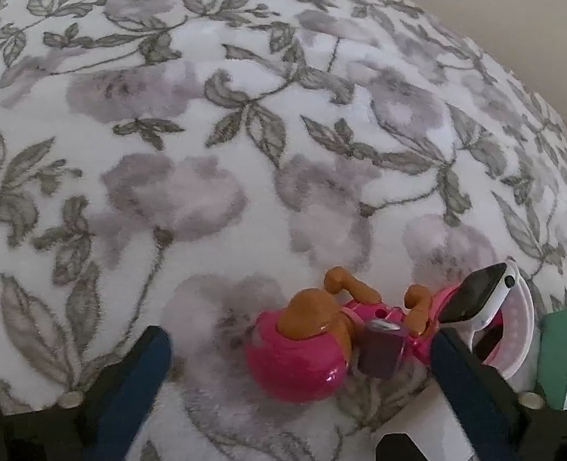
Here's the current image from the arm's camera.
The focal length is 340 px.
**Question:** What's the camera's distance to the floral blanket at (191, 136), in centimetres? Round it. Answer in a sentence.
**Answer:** The depth of the floral blanket at (191, 136) is 16 centimetres.

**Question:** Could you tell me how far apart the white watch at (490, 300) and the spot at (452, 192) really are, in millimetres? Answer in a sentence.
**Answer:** The estimated distance from the spot at (452, 192) to the white watch at (490, 300) is 93 millimetres.

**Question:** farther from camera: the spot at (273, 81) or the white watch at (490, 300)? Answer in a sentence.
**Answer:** Between the white watch at (490, 300) and the spot at (273, 81), the one that lies farther from the camera is the spot at (273, 81).

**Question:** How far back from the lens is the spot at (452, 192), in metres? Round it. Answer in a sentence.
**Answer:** The camera is separated from the spot at (452, 192) by 0.19 metres.

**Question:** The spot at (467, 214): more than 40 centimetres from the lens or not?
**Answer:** no

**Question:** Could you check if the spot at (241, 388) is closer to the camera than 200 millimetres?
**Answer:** yes

